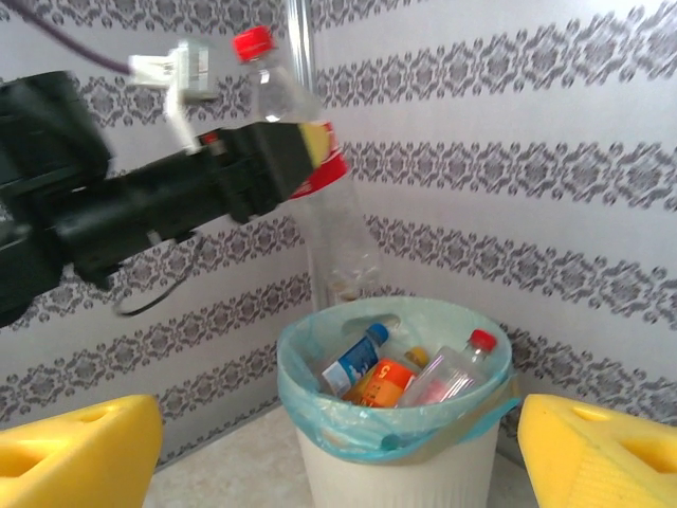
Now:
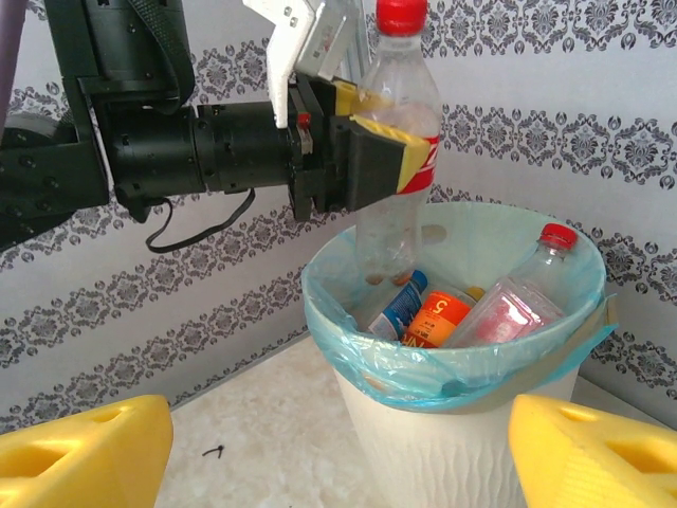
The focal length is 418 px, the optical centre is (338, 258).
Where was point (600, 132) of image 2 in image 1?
[500, 251]
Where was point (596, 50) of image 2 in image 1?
[492, 192]
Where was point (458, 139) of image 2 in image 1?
[396, 246]
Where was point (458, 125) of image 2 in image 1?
[396, 235]
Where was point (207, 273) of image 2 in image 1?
[165, 354]
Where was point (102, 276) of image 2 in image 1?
[63, 354]
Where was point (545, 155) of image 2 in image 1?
[462, 264]
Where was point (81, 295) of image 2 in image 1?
[39, 372]
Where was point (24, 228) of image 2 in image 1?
moved
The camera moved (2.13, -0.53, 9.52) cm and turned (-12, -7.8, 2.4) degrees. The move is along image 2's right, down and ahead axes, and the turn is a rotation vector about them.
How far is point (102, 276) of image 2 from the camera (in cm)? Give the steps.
Match in image 1: (63, 354)
Lens distortion: small
With the camera's turn undone = (63, 354) rotated by (12, 7.8, -2.4) degrees = (146, 270)
Shift in x = 146 - 102 = 44 px
Pixels from centre = 146 - 338 = -192 px
Depth = (focal length · move right - pixels from centre · move ahead) / shift = (418 · 2.13 - (-192) · 9.52) / 44 = (890.34 - (-1827.84)) / 44 = 2718.18 / 44 = 61.8 cm
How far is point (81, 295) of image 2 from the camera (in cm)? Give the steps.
Match in image 1: (39, 372)
Lens distortion: small
With the camera's turn undone = (39, 372) rotated by (12, 7.8, -2.4) degrees = (129, 286)
Shift in x = 129 - 81 = 48 px
Pixels from centre = 129 - 338 = -209 px
Depth = (focal length · move right - pixels from centre · move ahead) / shift = (418 · 2.13 - (-209) · 9.52) / 48 = (890.34 - (-1989.68)) / 48 = 2880.02 / 48 = 60.0 cm
